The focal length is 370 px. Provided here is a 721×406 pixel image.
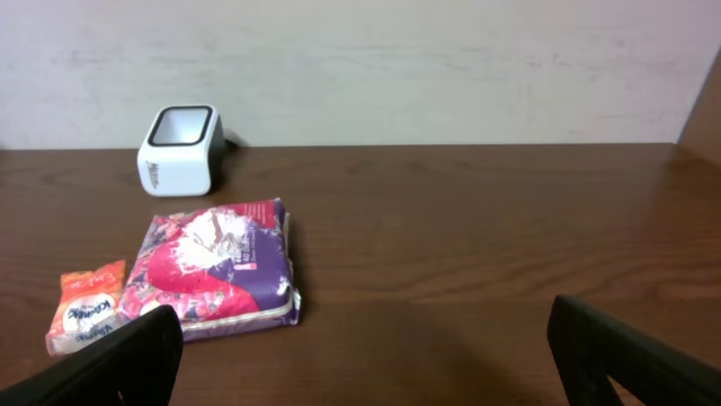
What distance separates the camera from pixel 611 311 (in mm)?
310

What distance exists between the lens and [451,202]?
18.25 inches

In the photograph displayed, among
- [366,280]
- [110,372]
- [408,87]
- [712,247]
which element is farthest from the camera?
[408,87]

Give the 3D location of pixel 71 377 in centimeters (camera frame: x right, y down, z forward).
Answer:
(-4.8, 2.9, 6.1)

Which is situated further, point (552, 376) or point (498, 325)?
point (498, 325)

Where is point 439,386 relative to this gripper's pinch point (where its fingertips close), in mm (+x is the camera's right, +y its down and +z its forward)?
(58, 95, 160)

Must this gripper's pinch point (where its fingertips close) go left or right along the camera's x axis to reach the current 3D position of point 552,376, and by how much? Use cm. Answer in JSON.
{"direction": "right", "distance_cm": 14.1}

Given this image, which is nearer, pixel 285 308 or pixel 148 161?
pixel 285 308

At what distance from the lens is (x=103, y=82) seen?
54.3cm

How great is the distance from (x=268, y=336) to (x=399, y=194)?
25.6 cm

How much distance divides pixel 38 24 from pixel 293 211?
447mm

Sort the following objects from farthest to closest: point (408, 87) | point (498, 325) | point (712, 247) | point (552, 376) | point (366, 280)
point (408, 87), point (712, 247), point (366, 280), point (498, 325), point (552, 376)

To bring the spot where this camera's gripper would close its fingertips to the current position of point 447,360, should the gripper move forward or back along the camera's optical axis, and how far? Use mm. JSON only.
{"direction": "forward", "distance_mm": 178}

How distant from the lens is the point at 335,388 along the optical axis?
0.833 ft

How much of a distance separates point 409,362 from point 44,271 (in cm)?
36.3

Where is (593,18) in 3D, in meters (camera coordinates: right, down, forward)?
(0.323, -0.250, 0.495)

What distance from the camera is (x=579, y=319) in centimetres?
8.3

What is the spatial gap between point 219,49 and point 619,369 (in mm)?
568

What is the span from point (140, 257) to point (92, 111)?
1.364 ft

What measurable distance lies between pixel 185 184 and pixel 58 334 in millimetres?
239

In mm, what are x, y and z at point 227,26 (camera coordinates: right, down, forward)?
(-180, -242, 502)

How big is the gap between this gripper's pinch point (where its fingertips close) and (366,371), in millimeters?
192

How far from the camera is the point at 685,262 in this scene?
36.4 cm

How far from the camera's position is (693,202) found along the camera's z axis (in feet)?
1.504

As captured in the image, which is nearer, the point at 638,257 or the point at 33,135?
the point at 638,257

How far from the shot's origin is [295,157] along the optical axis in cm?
57.9

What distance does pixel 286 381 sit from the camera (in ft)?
0.848
